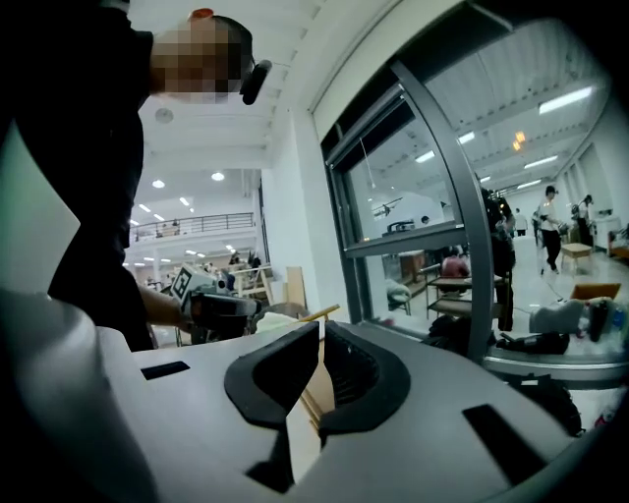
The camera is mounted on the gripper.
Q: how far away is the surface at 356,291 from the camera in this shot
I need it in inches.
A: 47.9 inches
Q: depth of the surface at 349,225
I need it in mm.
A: 1206 millimetres
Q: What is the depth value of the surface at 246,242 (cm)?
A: 622.2 centimetres
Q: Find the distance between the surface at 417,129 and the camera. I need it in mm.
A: 618 millimetres
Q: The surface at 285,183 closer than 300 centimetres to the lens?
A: Yes
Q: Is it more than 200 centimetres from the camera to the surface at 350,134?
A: No
